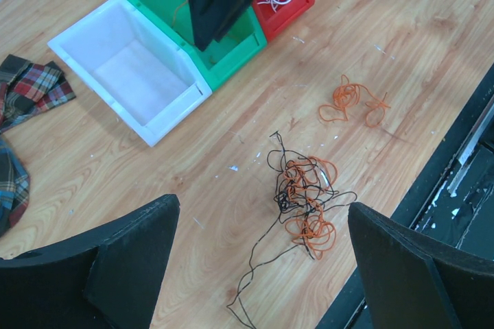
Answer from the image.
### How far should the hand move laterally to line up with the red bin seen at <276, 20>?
right 0.013 meters

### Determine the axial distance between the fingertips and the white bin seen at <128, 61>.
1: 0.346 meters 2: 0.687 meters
1

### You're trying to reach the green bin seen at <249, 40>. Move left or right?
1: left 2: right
1

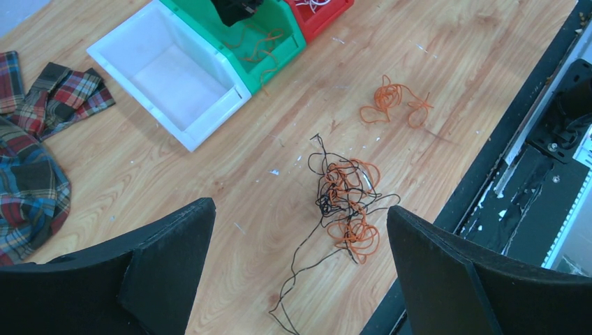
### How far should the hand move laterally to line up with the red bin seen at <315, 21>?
right 0.015 meters

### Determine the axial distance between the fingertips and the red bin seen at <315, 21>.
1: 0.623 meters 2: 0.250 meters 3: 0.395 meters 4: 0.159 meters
3

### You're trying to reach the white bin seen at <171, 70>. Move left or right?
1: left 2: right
1

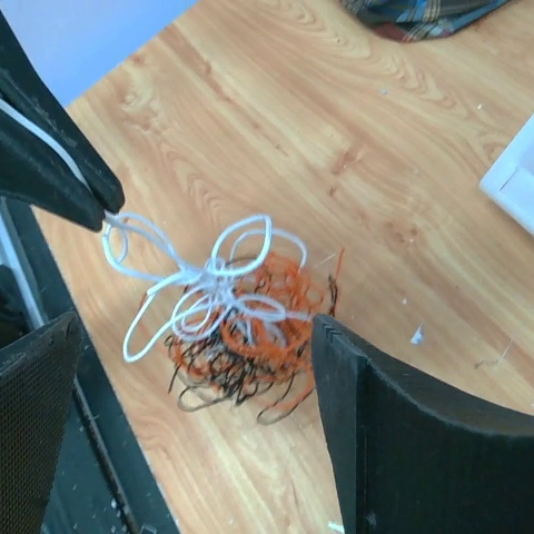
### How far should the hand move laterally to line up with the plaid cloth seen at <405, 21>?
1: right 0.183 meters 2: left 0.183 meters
1

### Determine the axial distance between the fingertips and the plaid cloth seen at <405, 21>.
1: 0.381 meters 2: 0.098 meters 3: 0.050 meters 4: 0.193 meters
1

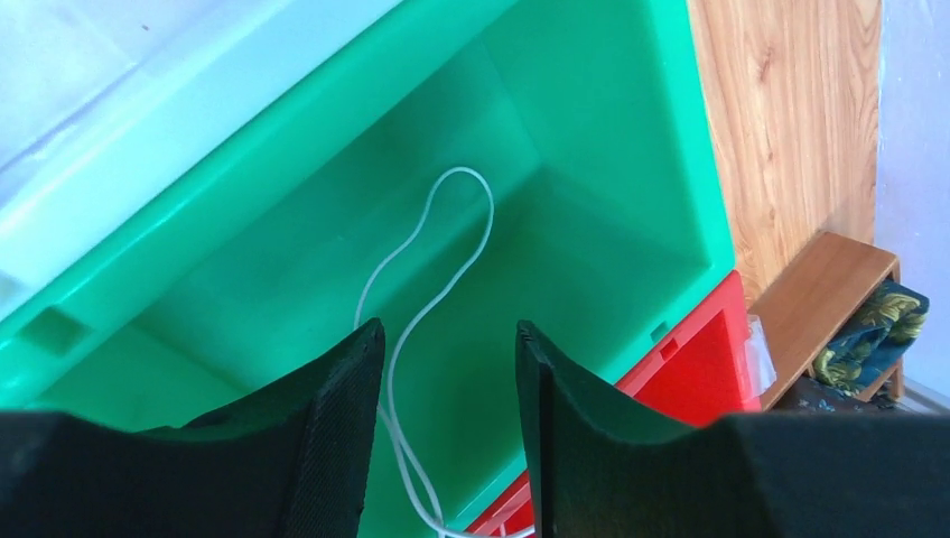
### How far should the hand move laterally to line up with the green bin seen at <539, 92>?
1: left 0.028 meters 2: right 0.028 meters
2

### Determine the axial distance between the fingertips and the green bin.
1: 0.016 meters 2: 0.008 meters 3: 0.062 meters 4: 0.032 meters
3

